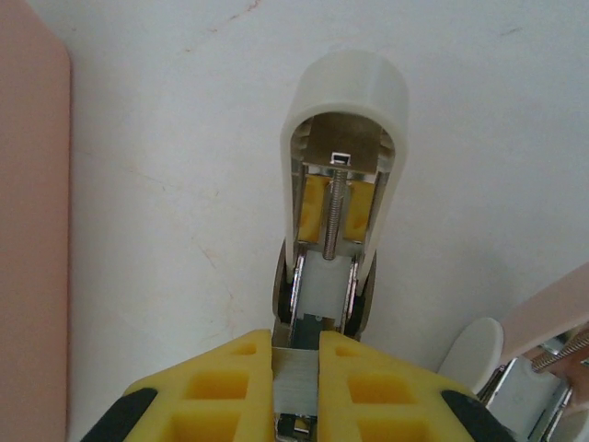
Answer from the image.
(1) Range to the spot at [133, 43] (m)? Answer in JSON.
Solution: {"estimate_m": 0.142}
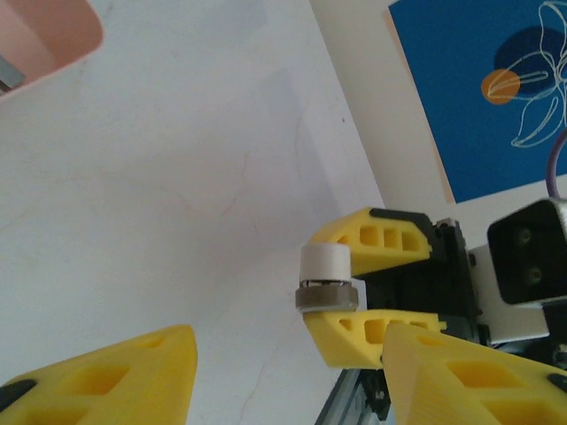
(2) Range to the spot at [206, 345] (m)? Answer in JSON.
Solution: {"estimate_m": 0.250}
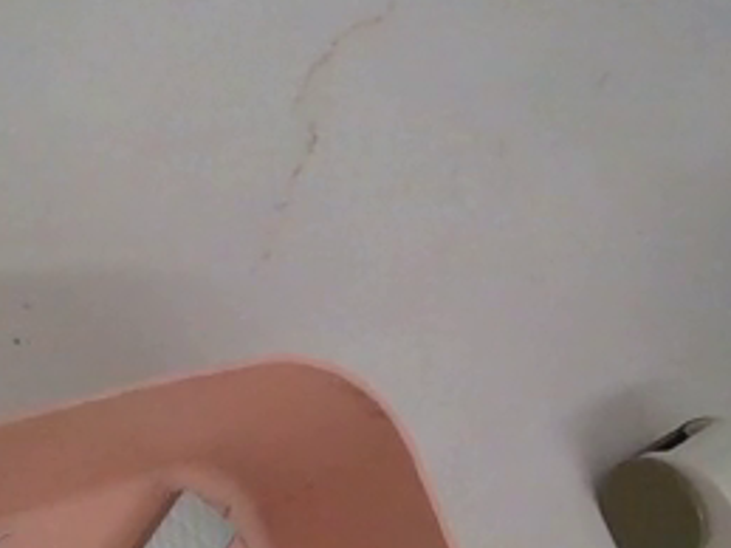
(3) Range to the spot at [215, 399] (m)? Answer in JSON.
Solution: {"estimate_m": 0.170}
